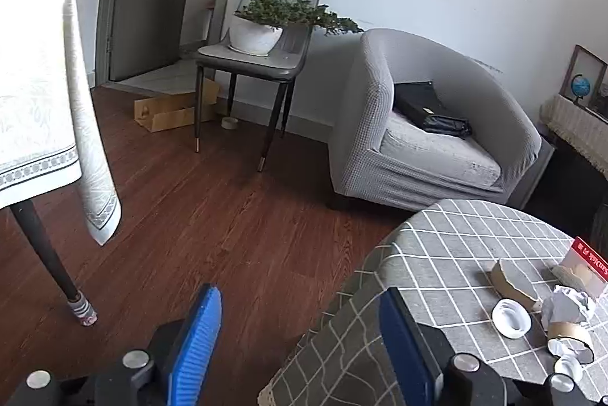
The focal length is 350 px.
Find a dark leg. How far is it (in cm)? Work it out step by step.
Location: (280, 94)
Opposite edges: (260, 171), (284, 83)
Size in pixels = √((284 - 260)² + (171 - 83)²) = 91 px
Real size ≈ 36.8 cm
Depth = focal length · real size / size in pixels = 350 · 36.8 / 91 = 141.5 cm
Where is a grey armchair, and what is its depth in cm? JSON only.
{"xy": [381, 159], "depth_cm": 110.1}
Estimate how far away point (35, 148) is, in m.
0.352
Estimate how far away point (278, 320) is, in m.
0.848
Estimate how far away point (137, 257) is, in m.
0.904
